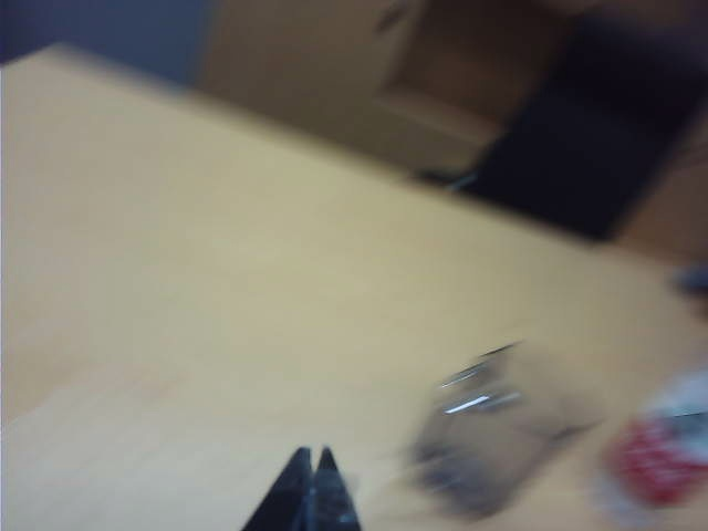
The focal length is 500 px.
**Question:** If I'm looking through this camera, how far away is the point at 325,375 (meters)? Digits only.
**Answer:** 0.451

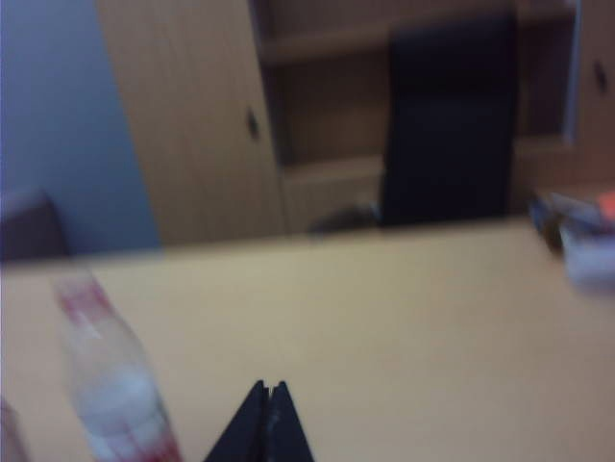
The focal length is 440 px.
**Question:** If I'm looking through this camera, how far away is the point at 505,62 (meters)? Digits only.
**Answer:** 1.173

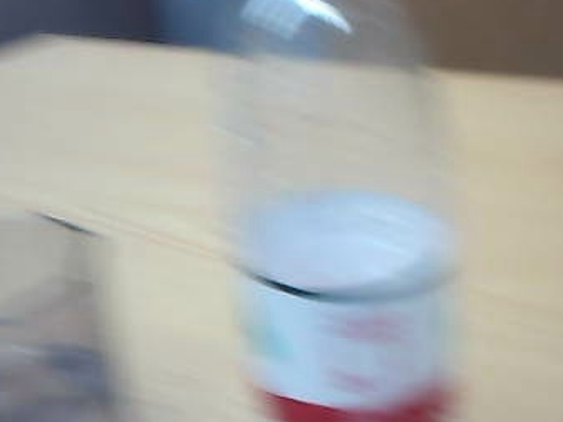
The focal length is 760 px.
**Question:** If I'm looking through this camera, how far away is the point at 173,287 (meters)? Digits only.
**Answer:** 0.465

